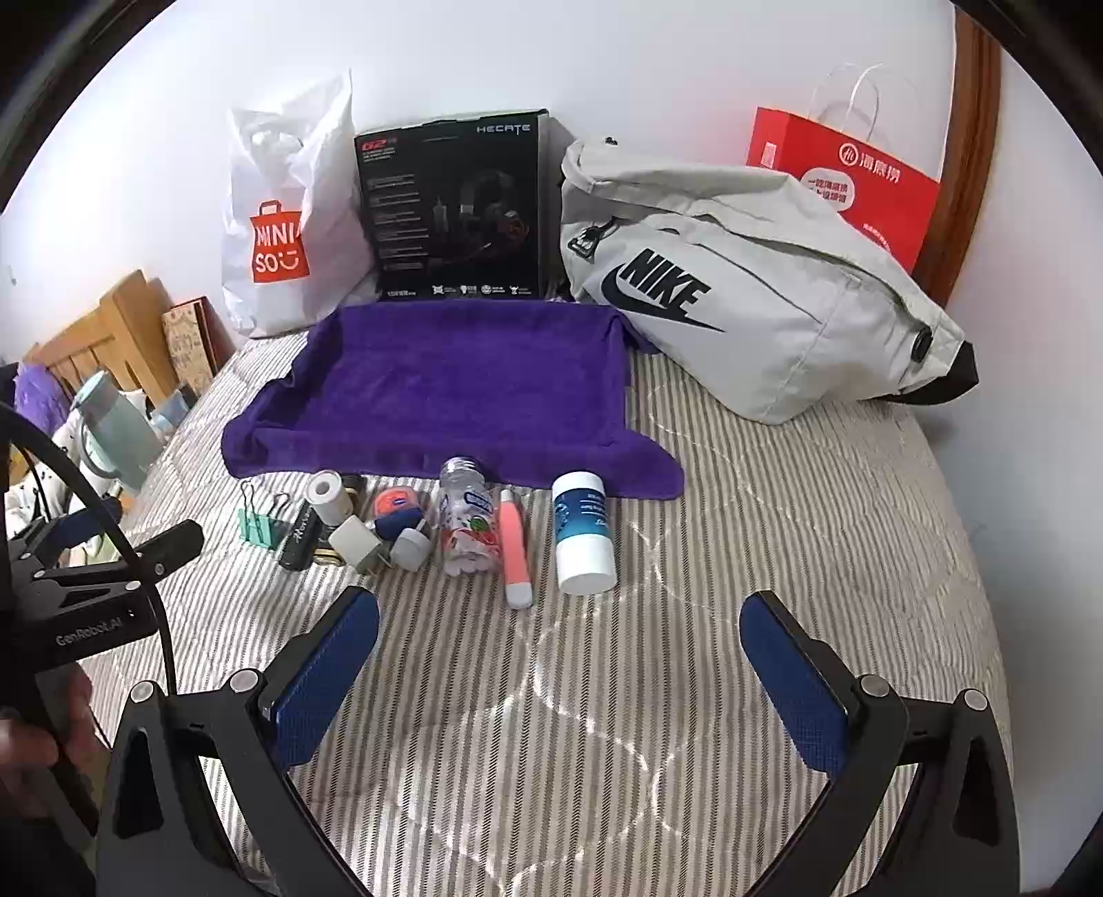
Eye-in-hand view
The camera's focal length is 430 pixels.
the white-and-blue bottle at x=583, y=532 length	81 millimetres
estimated depth of the white-and-blue bottle at x=583, y=532	254 millimetres
est. distance the white-and-blue bottle at x=583, y=532 to the red paper bag at x=848, y=187	459 millimetres
width across the white-and-blue bottle at x=583, y=532	35 millimetres
the pink tube at x=514, y=553 range from camera	268 millimetres
